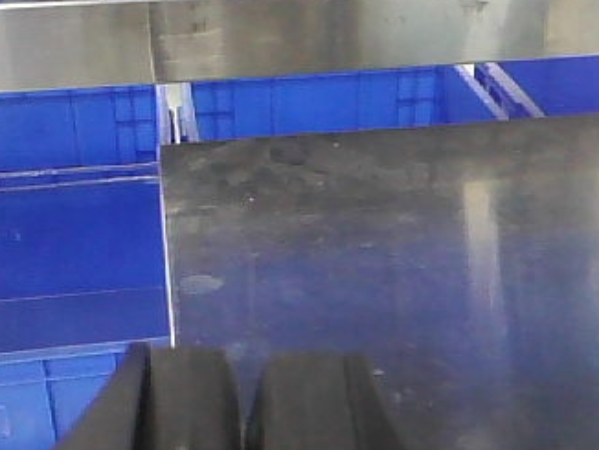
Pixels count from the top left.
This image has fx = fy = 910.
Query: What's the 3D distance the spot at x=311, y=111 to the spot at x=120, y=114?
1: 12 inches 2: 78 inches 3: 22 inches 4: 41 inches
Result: 1
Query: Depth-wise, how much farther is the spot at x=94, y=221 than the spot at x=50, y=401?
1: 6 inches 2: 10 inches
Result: 2
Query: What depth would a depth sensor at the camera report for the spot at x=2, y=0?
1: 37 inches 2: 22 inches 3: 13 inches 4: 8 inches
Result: 2
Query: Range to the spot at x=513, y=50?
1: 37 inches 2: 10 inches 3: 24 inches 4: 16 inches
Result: 3
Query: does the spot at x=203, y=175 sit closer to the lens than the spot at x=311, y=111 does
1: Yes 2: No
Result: 1
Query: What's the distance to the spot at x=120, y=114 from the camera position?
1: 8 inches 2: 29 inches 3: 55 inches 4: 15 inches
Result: 3
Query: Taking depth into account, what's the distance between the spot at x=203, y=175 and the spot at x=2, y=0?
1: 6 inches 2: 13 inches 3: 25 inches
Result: 1
